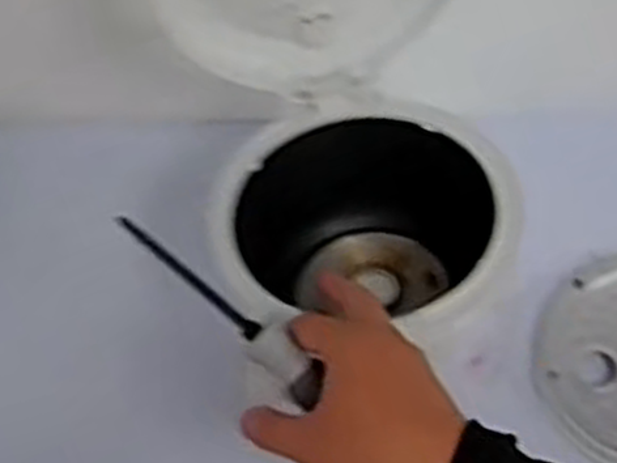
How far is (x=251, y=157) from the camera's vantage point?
0.757 m

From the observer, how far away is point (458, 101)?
1286mm

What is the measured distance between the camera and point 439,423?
0.558 m

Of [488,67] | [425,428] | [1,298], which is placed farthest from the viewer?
[488,67]

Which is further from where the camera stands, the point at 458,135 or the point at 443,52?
the point at 443,52

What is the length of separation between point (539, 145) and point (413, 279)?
54.7 cm

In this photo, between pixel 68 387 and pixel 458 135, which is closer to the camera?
pixel 458 135

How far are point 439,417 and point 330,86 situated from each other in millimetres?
303

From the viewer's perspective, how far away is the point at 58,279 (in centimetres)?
113.5

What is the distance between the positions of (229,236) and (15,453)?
55.5cm

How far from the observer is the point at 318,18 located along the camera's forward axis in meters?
0.757

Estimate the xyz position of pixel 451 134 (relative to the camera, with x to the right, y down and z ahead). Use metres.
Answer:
(0.102, -0.070, 0.750)

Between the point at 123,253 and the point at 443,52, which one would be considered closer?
the point at 123,253

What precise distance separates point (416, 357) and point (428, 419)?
48 mm

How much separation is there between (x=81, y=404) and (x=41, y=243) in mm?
179

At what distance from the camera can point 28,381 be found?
114.5 centimetres

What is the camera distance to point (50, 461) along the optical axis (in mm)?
1158

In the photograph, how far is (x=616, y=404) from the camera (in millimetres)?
789

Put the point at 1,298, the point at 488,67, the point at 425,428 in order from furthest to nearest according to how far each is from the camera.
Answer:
the point at 488,67 > the point at 1,298 > the point at 425,428

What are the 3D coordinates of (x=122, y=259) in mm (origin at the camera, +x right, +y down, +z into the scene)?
(-194, 30, 1136)

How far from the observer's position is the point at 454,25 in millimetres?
1237

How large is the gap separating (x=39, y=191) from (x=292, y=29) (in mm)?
447

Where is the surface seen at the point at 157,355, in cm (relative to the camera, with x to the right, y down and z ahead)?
(-16.2, 13.4, 115.6)
